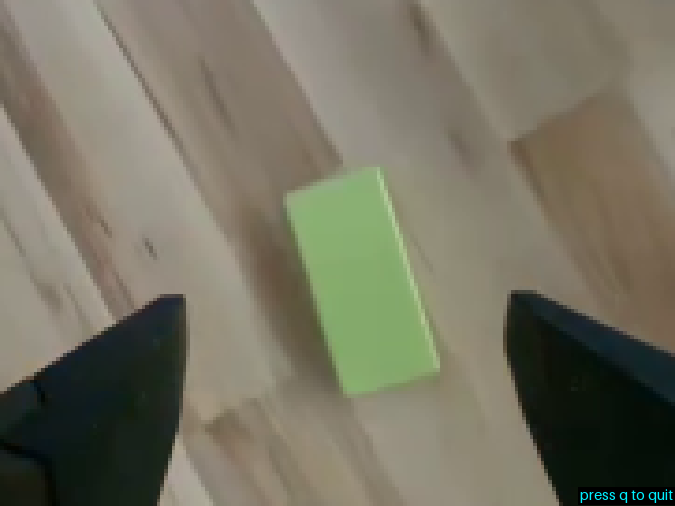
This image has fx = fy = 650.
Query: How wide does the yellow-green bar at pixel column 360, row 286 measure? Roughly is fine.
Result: The width of the yellow-green bar at pixel column 360, row 286 is 29 mm.
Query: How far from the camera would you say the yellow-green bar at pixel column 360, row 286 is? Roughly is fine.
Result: Measured from the camera, the yellow-green bar at pixel column 360, row 286 is 186 mm away.
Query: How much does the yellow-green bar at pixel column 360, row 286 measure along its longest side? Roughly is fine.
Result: The longest measurement of the yellow-green bar at pixel column 360, row 286 is around 62 mm.
